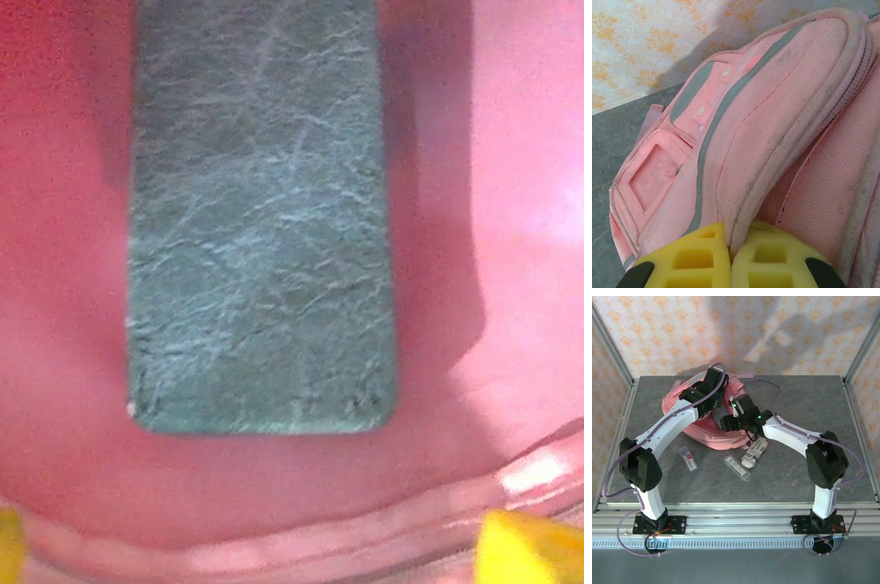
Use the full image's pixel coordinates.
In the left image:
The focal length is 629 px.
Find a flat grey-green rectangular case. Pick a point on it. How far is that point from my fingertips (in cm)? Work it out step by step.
Where the fingertips would meet: pixel (252, 540), depth ≈ 9.3 cm
Flat grey-green rectangular case: pixel (261, 181), depth ≈ 15.4 cm
Forward = object depth - fingertip depth = 15.4 - 9.3 = 6.1 cm
Right of the fingertips ≈ 0.2 cm
Down from the fingertips ≈ -6.5 cm
Straight-line distance = √(forward² + right² + down²) = √(6.1² + 0.2² + (-6.5)²) = 8.9 cm
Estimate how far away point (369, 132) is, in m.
0.152
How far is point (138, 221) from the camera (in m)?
0.158
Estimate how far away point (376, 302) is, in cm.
14.1
